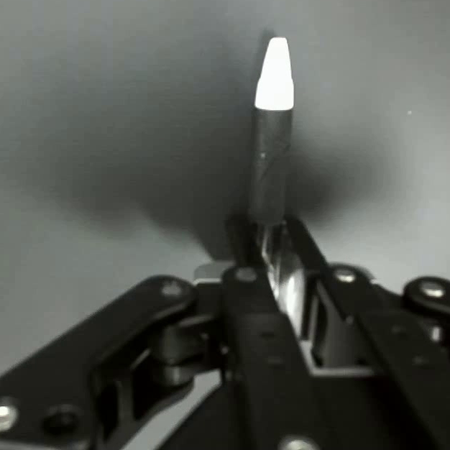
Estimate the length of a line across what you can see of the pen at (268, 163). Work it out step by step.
True size ≈ 1.1 cm
Edges: (252, 163), (288, 165)
Size in pixels = √((288 − 252)² + (165 − 163)²) = 36 px
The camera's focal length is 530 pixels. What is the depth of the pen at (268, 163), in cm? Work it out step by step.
Depth = focal length × true size ÷ size in pixels = 530 × 1.1 ÷ 36 = 16.2 cm
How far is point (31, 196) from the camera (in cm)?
16.7
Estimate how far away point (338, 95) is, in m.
0.158
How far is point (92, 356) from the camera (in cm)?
9.6
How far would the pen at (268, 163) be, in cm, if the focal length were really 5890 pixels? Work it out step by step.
Depth = focal length × true size ÷ size in pixels = 5890 × 1.1 ÷ 36 = 180.0 cm
